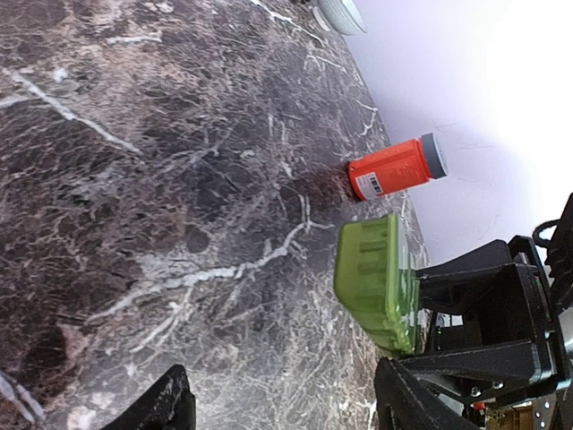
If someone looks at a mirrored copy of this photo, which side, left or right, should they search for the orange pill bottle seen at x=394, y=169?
Left

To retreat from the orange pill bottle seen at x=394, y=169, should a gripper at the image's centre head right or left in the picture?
Left

